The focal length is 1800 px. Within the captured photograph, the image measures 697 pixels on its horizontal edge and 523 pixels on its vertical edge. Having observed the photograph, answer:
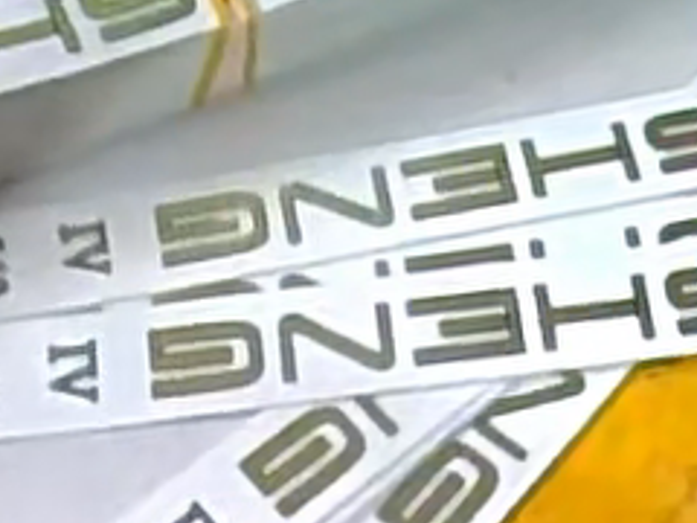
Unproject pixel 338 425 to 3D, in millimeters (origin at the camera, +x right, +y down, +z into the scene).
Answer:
(-2, 25, 269)

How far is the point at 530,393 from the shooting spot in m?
0.270

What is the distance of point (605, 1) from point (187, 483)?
0.360 feet

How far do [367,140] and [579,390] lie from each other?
0.055 m

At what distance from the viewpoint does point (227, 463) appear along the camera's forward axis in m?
0.267

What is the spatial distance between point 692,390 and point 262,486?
0.218 ft

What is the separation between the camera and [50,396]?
27.4 centimetres

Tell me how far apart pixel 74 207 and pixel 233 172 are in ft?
0.085

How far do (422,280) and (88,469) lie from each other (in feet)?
0.191

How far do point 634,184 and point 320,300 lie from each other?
54 mm

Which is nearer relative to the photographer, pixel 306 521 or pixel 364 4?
pixel 306 521

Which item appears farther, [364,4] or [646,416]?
[364,4]

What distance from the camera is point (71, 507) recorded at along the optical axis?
10.44 inches

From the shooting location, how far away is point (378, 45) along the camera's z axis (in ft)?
0.990

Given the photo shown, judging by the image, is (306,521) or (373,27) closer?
(306,521)

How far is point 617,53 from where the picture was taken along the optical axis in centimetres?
30.0

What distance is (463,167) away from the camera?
29.0 centimetres

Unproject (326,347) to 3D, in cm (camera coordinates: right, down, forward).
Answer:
(-0.3, 1.3, 27.5)

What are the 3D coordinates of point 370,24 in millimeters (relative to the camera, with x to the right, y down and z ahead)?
(4, -40, 303)

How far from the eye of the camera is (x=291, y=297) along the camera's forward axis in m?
0.280

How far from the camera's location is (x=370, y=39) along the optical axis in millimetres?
302
